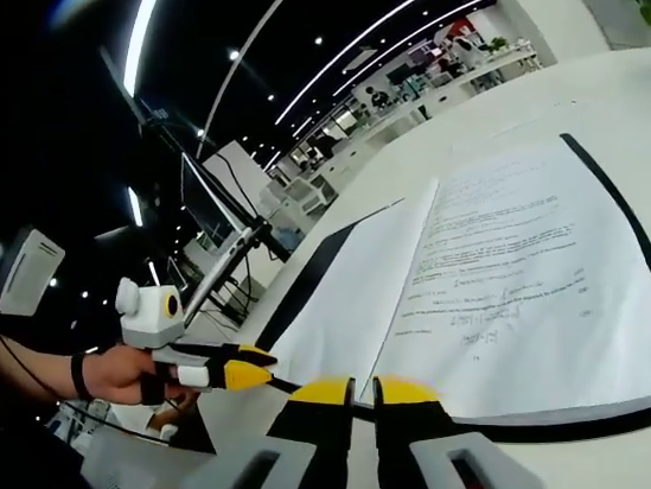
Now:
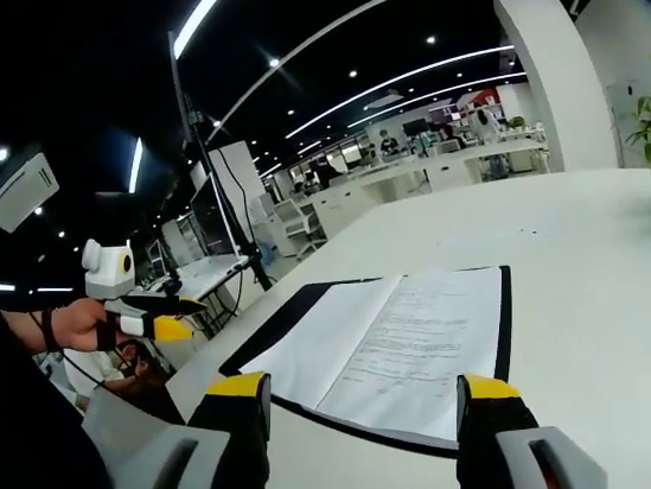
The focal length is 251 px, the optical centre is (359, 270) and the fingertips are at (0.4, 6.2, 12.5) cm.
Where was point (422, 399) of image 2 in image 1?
[556, 329]
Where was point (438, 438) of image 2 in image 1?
[617, 403]
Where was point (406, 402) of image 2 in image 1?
[525, 346]
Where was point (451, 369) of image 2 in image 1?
[578, 264]
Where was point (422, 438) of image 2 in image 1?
[591, 411]
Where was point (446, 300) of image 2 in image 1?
[517, 180]
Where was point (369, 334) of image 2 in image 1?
[419, 256]
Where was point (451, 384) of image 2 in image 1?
[595, 286]
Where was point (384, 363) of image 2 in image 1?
[459, 290]
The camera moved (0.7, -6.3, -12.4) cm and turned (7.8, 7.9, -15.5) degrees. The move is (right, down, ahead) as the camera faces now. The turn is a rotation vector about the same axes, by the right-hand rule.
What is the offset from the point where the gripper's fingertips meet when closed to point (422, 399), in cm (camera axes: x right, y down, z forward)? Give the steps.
In image 1: (556, 329)
Lens distortion: too large to triangulate
Depth ≈ 22.1 cm
Right of the camera ≈ 6.3 cm
Down from the camera ≈ 12.9 cm
From the fingertips = (right, down, depth) − fingertips = (6.3, 12.9, 22.1) − (0.4, 6.2, 12.5) = (5.9, 6.7, 9.6) cm
Between the fingers? no
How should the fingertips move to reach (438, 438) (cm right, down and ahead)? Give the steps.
In image 1: (617, 403)
Lens distortion: too large to triangulate
Depth ≈ 17.4 cm
Right of the camera ≈ 6.8 cm
Down from the camera ≈ 14.6 cm
From the fingertips = (right, down, depth) − fingertips = (6.8, 14.6, 17.4) − (0.4, 6.2, 12.5) = (6.4, 8.4, 4.9) cm
Between the fingers? no
